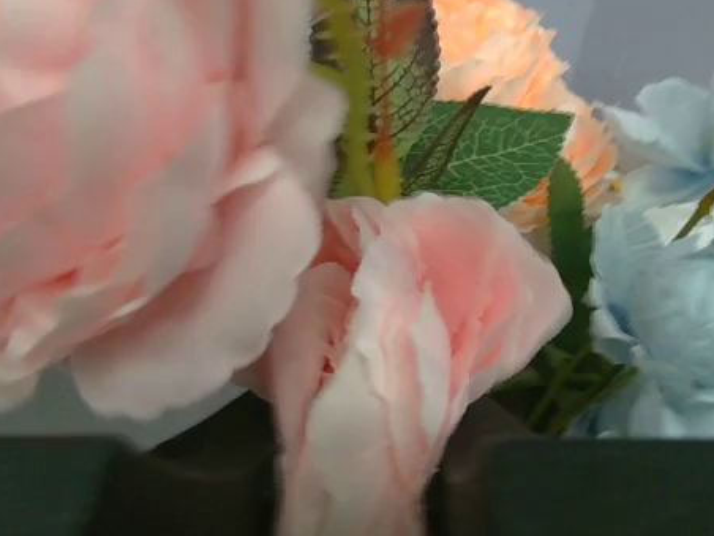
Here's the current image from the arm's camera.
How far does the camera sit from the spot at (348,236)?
Its depth is about 8.4cm.
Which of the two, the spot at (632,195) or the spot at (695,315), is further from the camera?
It's the spot at (632,195).
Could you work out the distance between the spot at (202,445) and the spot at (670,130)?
About 17.5cm, straight-line.
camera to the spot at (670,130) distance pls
Close to 18.8cm.
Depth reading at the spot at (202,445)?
Its depth is about 7.5cm.
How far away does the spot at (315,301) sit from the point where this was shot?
About 8.2cm from the camera.
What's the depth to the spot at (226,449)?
I'd say 7.2cm.
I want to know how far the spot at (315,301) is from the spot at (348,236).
roughly 1.0cm
